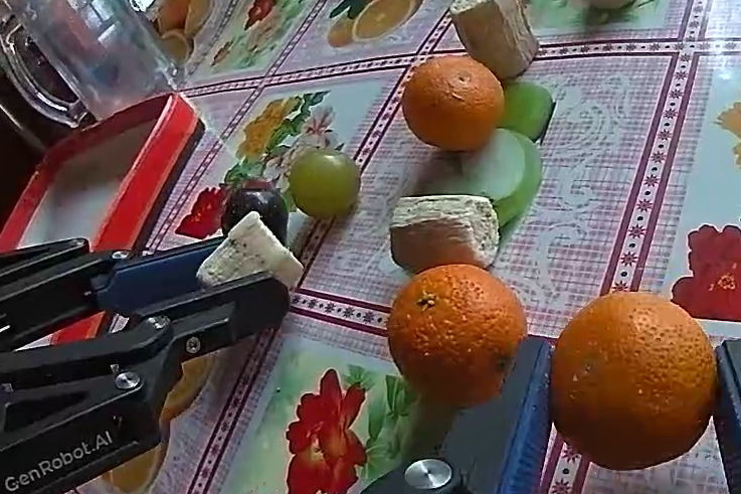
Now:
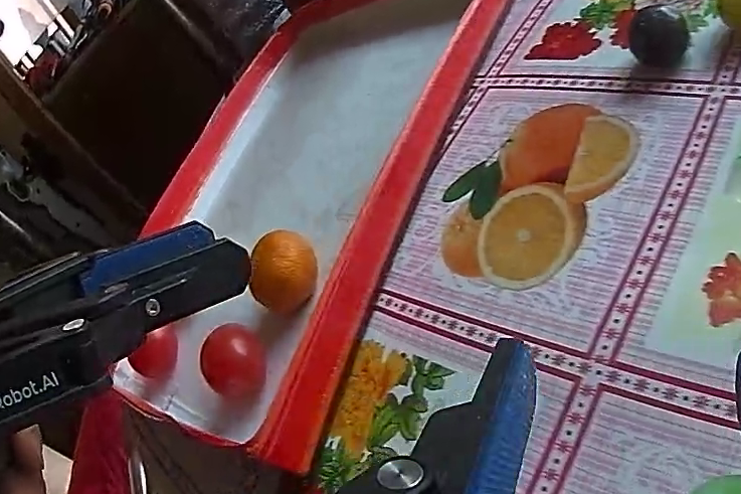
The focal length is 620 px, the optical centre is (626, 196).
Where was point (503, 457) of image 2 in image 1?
on the gripper
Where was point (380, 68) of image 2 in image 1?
[95, 224]
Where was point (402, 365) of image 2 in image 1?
out of view
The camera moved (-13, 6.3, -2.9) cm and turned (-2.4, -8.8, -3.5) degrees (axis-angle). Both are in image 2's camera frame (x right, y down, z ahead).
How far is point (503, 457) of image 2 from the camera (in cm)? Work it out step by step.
In image 1: it moves with the camera, so can't triangulate
Estimated depth ≈ 9.1 cm
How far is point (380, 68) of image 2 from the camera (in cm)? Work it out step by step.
In image 1: (95, 224)
Lens distortion: too large to triangulate
Estimated depth ≈ 35.0 cm
